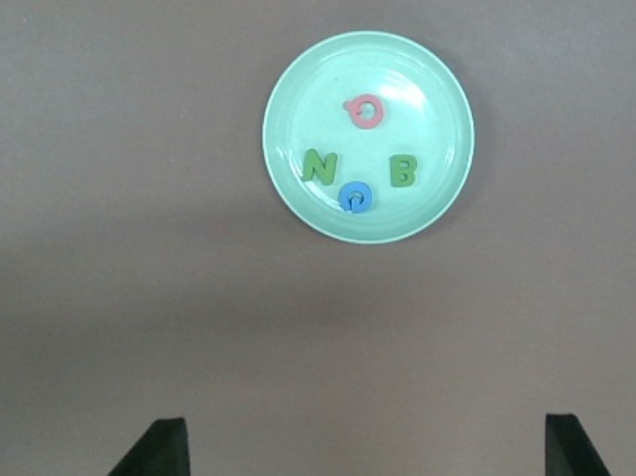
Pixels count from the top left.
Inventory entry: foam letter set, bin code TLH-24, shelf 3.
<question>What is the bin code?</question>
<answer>The bin code is TLH-24.</answer>
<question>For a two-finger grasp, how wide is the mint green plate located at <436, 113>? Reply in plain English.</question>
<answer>My estimate is 19.8 centimetres.</answer>
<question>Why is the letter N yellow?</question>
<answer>The letter N is actually green, not yellow.</answer>
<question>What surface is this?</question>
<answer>It is a plain, smooth grey-brown surface, like a tabletop.</answer>
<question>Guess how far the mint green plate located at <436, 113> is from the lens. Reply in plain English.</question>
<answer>57.9 centimetres or so.</answer>
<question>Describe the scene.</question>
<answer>A round mint green plate sits on a plain grey-brown surface, holding four small letter-shaped pieces: one pink, one blue and two green. The tips of two dark gripper fingers show at the bottom edge of the photo.</answer>
